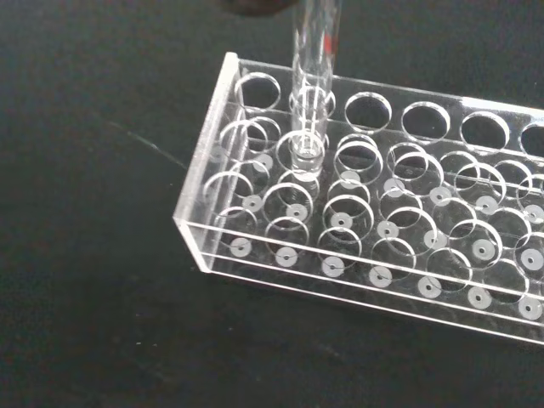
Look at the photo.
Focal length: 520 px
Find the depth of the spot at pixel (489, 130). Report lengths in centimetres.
29.0 centimetres
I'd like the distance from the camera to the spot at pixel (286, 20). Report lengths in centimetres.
33.1 centimetres
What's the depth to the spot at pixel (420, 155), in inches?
8.7 inches
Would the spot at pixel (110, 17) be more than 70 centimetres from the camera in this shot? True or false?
False
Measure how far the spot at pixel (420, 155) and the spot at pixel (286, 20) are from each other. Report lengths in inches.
6.1 inches
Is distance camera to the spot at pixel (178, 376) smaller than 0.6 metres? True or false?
True
